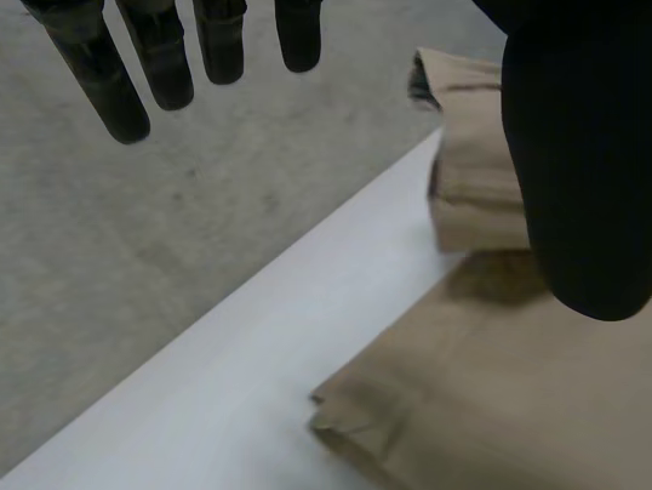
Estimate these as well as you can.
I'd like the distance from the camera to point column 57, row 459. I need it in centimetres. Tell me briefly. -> The camera sees point column 57, row 459 at a depth of 48.7cm.
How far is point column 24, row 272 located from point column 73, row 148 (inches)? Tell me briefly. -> Straight-line distance, point column 24, row 272 to point column 73, row 148: 6.2in.
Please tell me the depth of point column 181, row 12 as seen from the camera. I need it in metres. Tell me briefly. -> From where the picture was taken, point column 181, row 12 is about 0.641m away.
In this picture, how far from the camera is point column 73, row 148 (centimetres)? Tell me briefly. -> Looking through the camera, point column 73, row 148 is about 57.0cm away.
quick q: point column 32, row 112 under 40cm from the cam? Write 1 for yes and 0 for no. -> 0
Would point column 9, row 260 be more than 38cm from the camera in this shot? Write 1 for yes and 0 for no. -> 1
